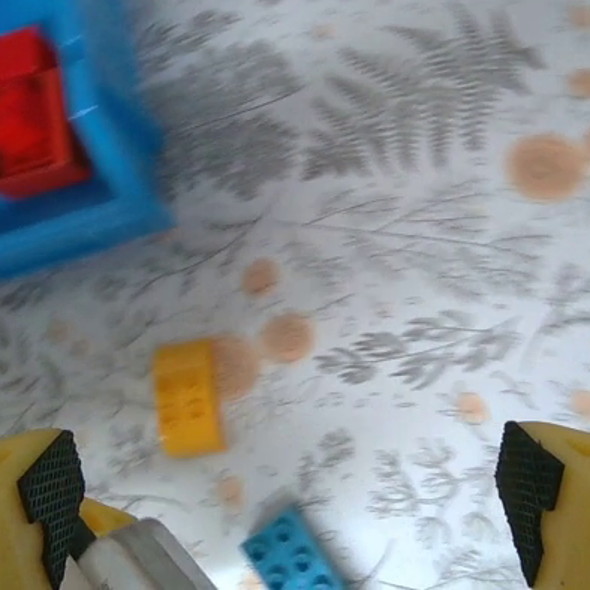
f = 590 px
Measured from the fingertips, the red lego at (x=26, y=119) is 31.7cm away.
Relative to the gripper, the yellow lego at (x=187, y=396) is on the left.
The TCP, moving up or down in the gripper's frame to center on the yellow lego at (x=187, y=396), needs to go 14.3cm down.
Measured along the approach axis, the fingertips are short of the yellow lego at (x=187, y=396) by 18.0cm.
